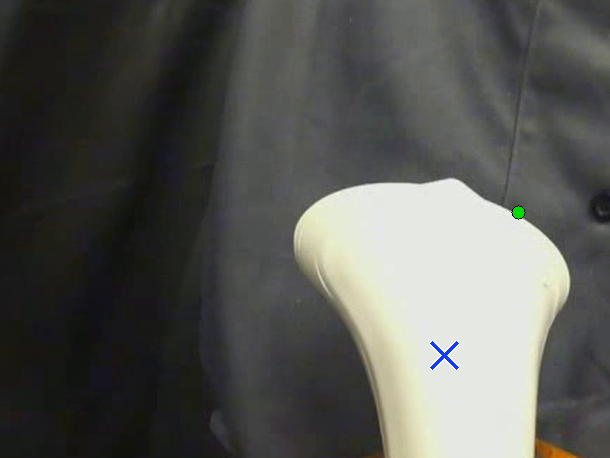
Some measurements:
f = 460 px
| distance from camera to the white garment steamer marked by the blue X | 0.108 m |
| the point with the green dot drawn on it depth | 0.216 m |
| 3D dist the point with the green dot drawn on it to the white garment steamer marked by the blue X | 0.138 m |
